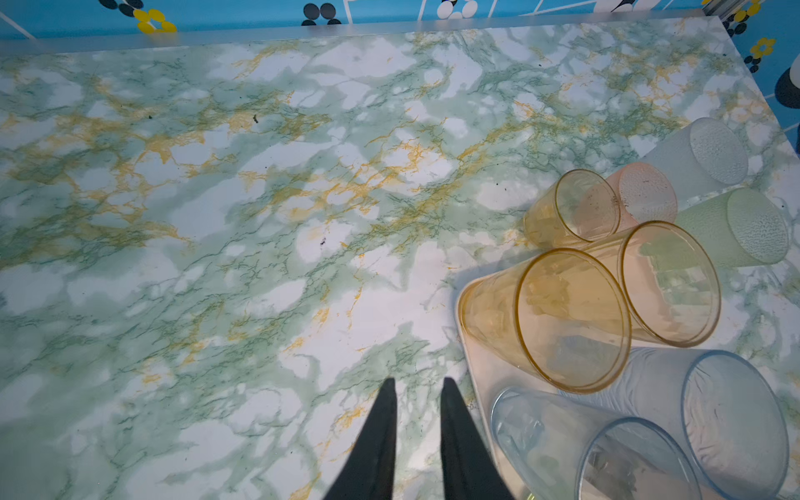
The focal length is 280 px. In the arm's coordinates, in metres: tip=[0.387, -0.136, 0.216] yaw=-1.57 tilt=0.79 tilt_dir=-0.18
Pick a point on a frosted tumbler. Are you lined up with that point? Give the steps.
Frosted tumbler: at (737, 226)
Where the gripper would land if it went straight down: (378, 348)
Gap right in the image ≈ 0.348 m
Gap up in the image ≈ 0.105 m
Image right, in the arm's axes = (cos(yaw), sin(yaw)) = (cos(-1.57), sin(-1.57)) = (0.001, -1.000)
Image up, in the arm's axes = (-sin(yaw), cos(yaw)) = (1.000, 0.001)
Move = gap right × image right + gap up × image up = 0.348 × (0.001, -1.000) + 0.105 × (1.000, 0.001) = (0.105, -0.348) m
Target = tip + move = (0.387, -0.136) + (0.105, -0.348) = (0.492, -0.484) m
Distance to move = √(0.105² + (-0.348)²) = 0.363 m
Lined up (within 0.02 m)? 0.363 ≥ 0.02, so no
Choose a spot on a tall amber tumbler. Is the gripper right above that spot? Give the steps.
Tall amber tumbler: at (662, 278)
Where the gripper would land if it went straight down: (378, 348)
Gap right in the image ≈ 0.233 m
Gap up in the image ≈ 0.054 m
Image right, in the arm's axes = (cos(yaw), sin(yaw)) = (cos(-1.57), sin(-1.57)) = (0.001, -1.000)
Image up, in the arm's axes = (-sin(yaw), cos(yaw)) = (1.000, 0.001)
Move = gap right × image right + gap up × image up = 0.233 × (0.001, -1.000) + 0.054 × (1.000, 0.001) = (0.054, -0.233) m
Target = tip + move = (0.387, -0.136) + (0.054, -0.233) = (0.441, -0.369) m
Distance to move = √(0.054² + (-0.233)²) = 0.239 m
Lined up (within 0.02 m)? 0.239 ≥ 0.02, so no
